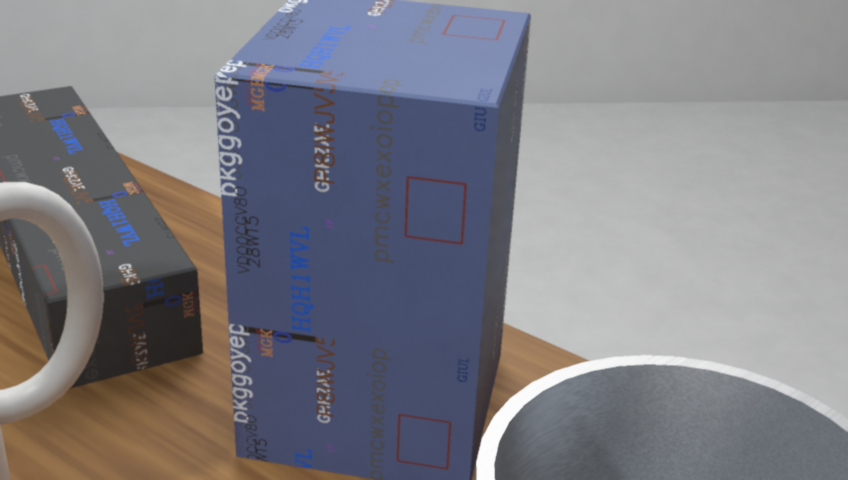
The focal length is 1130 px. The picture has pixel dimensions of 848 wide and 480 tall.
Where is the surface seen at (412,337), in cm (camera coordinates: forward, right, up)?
(31.4, -0.3, -2.7)

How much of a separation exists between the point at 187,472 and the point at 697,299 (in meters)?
1.756

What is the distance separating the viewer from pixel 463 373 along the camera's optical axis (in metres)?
0.316

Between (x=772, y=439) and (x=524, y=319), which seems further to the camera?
(x=524, y=319)

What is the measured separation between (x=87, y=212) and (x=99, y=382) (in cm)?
6.5

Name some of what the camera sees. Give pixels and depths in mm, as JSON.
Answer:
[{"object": "box", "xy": [369, 231], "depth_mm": 300}]

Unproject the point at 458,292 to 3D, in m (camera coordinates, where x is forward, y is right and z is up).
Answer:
(0.304, 0.009, -0.014)

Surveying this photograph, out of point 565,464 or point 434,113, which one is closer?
point 565,464

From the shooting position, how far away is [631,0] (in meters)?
2.655

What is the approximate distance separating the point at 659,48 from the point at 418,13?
249.1 centimetres

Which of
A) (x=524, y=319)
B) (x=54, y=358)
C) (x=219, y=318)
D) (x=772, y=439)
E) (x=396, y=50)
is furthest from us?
(x=524, y=319)

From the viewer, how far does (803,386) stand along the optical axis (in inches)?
70.61

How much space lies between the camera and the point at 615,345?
1872mm

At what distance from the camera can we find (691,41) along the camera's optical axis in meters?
2.725

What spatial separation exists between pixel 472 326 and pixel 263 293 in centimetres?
6.0

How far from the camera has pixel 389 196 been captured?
29.3 centimetres

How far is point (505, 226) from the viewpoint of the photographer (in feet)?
1.134

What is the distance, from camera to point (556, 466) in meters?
0.240
